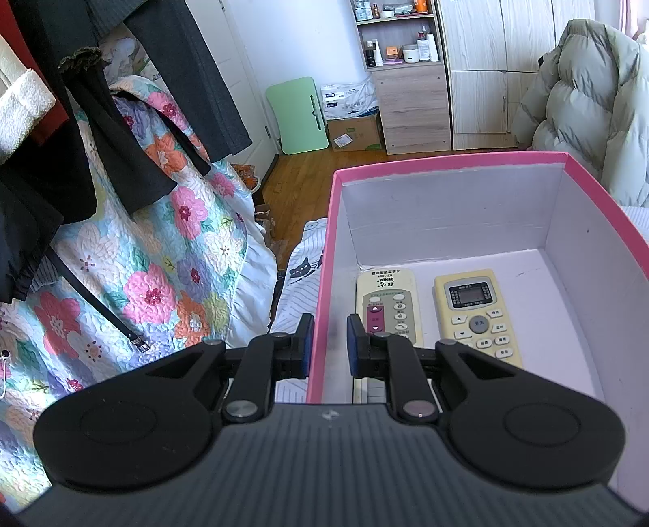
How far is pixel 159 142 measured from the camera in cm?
77.8

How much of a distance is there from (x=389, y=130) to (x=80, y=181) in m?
1.839

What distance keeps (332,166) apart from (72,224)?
179.8 centimetres

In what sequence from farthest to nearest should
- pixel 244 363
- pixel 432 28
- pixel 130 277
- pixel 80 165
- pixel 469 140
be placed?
pixel 469 140
pixel 432 28
pixel 130 277
pixel 80 165
pixel 244 363

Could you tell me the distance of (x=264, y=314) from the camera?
113.9 centimetres

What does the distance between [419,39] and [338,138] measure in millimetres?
953

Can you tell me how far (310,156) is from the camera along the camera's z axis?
2.293 meters

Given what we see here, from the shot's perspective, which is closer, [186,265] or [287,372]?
[287,372]

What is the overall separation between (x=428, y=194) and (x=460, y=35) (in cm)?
173.3

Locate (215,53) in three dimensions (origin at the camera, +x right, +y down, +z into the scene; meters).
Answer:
(-0.687, -1.247, 1.513)

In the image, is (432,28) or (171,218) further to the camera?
(432,28)

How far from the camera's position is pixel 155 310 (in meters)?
0.659

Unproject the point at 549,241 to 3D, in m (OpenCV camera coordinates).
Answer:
(0.224, -0.009, 0.237)

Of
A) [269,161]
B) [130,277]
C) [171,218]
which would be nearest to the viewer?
[130,277]

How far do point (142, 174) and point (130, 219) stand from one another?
0.125 metres

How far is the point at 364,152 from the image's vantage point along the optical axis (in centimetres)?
210.6

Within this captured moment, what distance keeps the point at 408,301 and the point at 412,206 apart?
0.256ft

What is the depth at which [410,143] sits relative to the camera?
1.905m

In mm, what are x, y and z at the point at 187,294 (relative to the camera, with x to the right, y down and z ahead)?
(-404, 130, 815)

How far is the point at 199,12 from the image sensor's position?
4.249 ft

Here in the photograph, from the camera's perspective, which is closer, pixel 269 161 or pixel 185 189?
pixel 185 189

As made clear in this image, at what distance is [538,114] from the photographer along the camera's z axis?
2.969 feet

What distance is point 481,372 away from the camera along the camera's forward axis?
71 millimetres
